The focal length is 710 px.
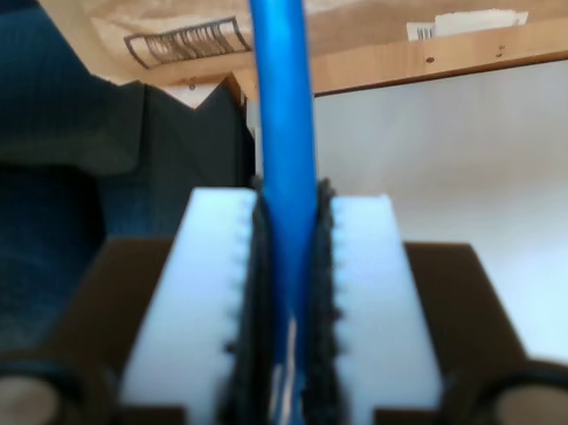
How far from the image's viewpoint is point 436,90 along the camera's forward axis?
201.3 centimetres

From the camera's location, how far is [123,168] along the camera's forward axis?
110.6cm

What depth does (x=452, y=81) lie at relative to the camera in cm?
201.2

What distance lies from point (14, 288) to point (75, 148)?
0.213 meters

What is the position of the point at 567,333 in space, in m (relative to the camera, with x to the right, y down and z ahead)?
(0.672, 0.287, 1.677)

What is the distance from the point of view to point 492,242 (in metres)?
1.804

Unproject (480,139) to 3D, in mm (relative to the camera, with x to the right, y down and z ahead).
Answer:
(534, -198, 1917)

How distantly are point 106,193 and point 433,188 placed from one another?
1.017 meters

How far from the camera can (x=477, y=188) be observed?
1866mm

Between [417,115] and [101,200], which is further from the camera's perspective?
[417,115]

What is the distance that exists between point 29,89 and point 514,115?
133.7cm

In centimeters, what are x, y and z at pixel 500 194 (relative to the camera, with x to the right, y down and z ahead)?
(56.6, -4.7, 184.5)

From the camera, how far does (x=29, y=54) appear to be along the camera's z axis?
1047 millimetres

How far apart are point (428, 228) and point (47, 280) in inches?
44.02

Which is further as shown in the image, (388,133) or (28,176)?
(388,133)

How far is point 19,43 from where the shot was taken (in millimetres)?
1056

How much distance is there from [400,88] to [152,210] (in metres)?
1.105

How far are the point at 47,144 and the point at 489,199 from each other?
3.954ft

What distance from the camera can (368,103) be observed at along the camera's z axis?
2.050 metres

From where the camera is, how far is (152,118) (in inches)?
47.86

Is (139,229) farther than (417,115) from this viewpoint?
No
